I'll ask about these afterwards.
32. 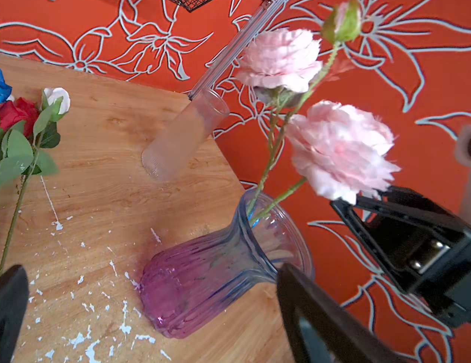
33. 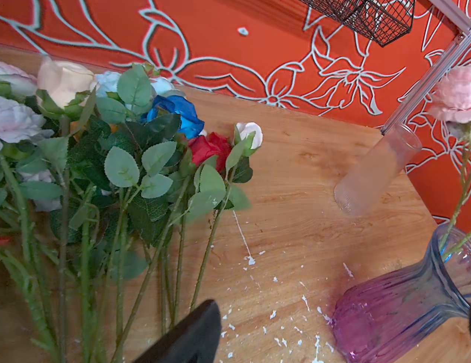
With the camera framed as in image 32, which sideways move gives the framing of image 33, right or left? left
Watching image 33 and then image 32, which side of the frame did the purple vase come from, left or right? right
